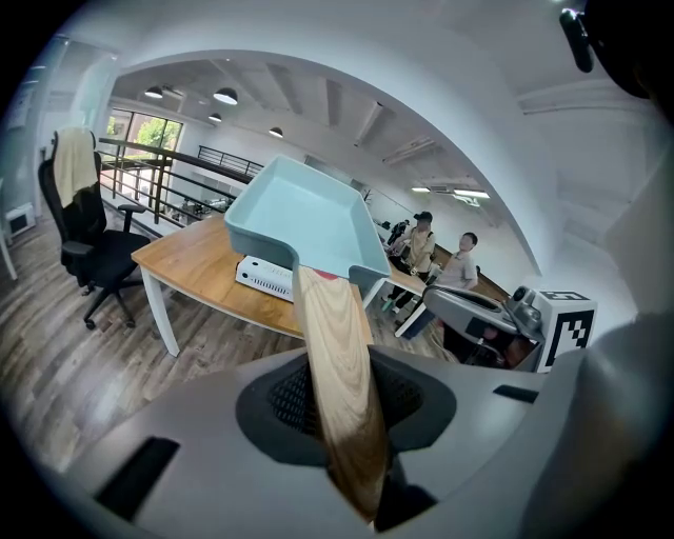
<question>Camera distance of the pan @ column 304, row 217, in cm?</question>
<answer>21.1 centimetres.</answer>
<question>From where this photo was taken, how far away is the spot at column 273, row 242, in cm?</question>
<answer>12.4 centimetres.</answer>
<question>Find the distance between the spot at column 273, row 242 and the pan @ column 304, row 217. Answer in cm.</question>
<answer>10.0 centimetres.</answer>
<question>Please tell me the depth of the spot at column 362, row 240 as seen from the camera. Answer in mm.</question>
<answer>213 millimetres.</answer>
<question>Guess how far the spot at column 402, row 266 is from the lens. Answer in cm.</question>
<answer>188.3 centimetres.</answer>
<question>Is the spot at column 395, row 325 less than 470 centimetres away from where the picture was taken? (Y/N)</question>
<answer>Y.</answer>
